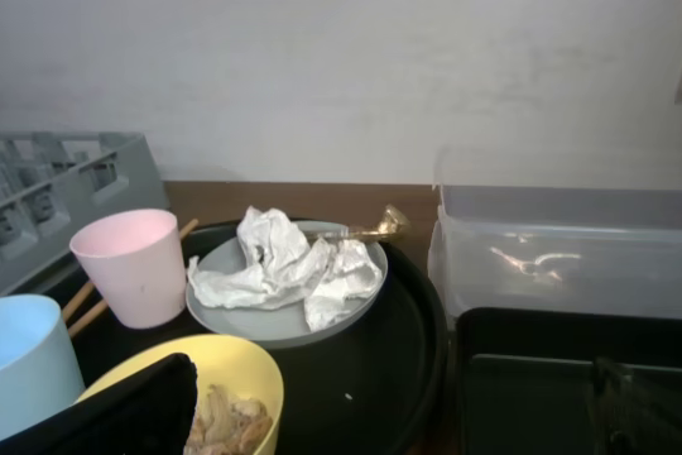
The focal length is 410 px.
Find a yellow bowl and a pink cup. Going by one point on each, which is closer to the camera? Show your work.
Yellow bowl: at (235, 365), depth ≈ 26.7 cm
Pink cup: at (145, 286), depth ≈ 32.5 cm
Comparison: 26.7 < 32.5
Answer: yellow bowl
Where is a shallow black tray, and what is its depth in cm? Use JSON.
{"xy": [379, 364], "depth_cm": 31.4}
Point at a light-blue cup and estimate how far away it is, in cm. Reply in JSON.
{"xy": [35, 386], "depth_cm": 22.3}
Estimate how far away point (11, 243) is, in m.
0.36
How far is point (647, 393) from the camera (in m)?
0.07
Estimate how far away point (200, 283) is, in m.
0.38
